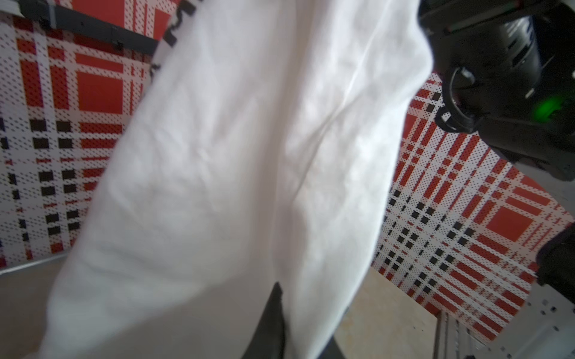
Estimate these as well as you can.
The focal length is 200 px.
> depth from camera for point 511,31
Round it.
0.12 m
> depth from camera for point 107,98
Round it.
0.41 m
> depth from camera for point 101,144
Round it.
0.44 m
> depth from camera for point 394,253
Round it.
0.75 m
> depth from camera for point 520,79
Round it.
0.14 m
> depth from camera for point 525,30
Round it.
0.12 m
